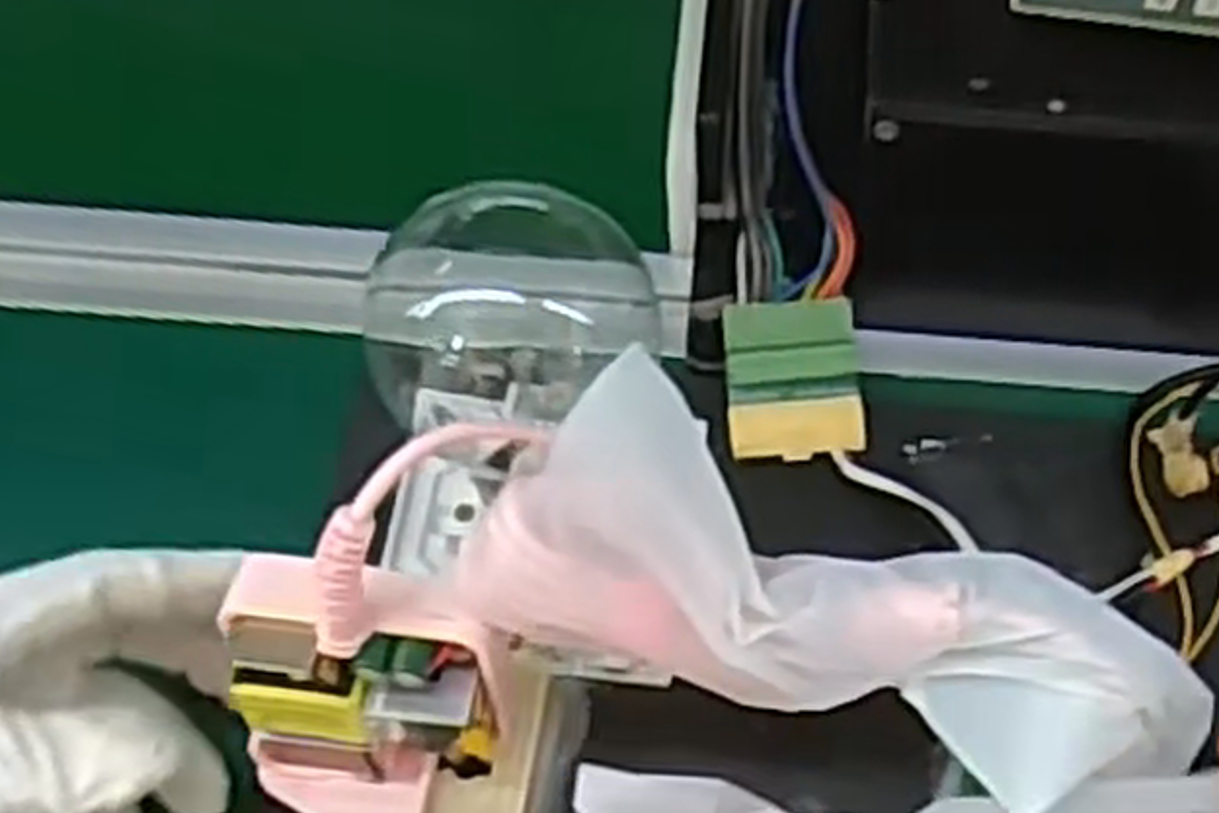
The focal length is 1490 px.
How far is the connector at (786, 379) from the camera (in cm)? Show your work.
Edge pixels: (794, 299), (794, 462)
Physical size ≈ 5.0 cm
Size in pixels = 462 − 299 = 163 px
Distance = focal length × physical size / size in pixels = 1490 × 5.0 / 163 = 45.7 cm
